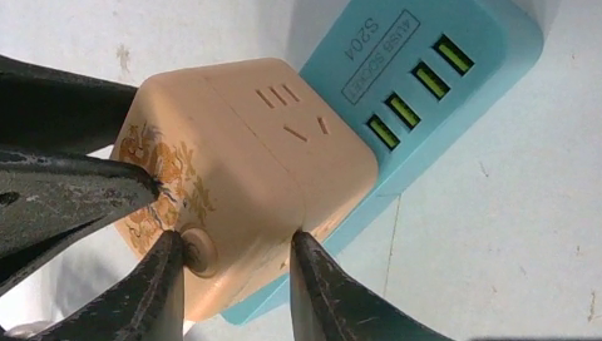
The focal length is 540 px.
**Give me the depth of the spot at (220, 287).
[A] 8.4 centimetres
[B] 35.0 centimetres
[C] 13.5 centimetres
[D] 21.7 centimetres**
[C] 13.5 centimetres

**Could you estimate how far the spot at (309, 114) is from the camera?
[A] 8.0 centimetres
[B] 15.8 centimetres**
[B] 15.8 centimetres

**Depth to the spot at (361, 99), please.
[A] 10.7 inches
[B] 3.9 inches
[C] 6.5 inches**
[C] 6.5 inches

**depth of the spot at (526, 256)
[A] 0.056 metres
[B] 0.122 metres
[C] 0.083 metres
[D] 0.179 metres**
[D] 0.179 metres

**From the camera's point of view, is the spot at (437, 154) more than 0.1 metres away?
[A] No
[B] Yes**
[B] Yes

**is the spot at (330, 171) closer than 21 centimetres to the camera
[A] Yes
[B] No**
[A] Yes

